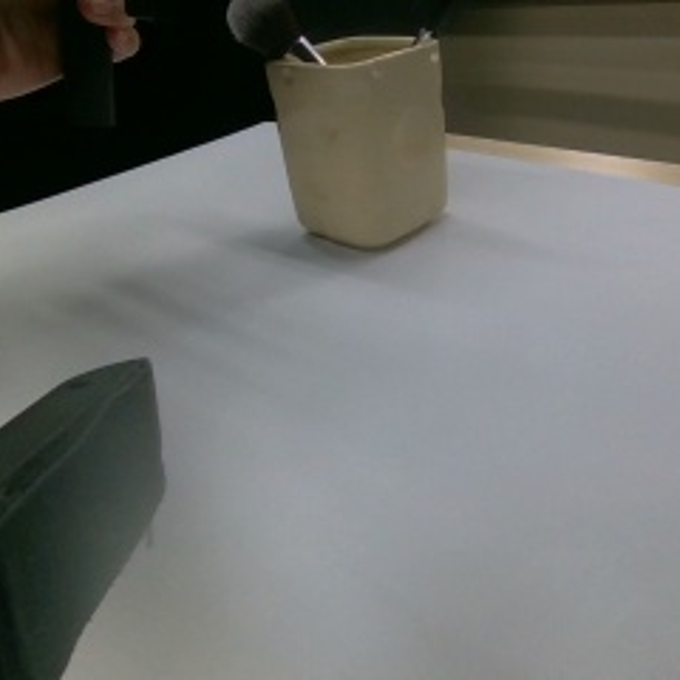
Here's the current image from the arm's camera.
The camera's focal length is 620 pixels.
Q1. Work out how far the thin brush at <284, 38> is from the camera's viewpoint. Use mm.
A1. 343 millimetres

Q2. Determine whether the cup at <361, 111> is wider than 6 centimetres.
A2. Yep

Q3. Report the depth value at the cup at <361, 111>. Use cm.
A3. 32.5 centimetres

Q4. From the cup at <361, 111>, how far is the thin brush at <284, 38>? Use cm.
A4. 6.8 centimetres

